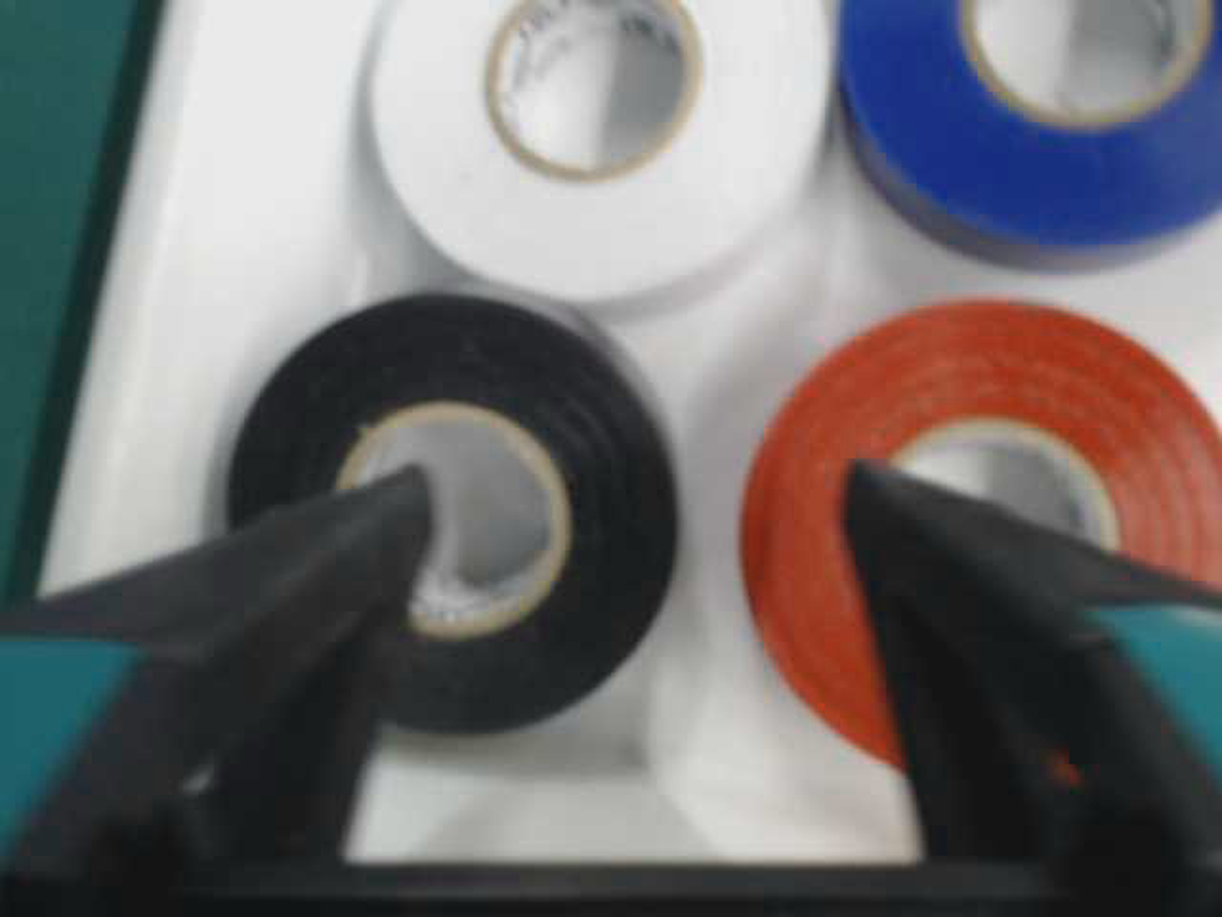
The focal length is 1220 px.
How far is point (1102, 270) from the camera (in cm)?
19.4
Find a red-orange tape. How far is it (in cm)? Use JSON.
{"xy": [1041, 367], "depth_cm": 17.7}
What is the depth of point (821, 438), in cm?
18.1
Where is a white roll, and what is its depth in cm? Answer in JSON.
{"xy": [604, 218], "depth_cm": 19.3}
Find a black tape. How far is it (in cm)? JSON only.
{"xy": [499, 358], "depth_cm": 18.2}
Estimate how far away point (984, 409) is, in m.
0.179
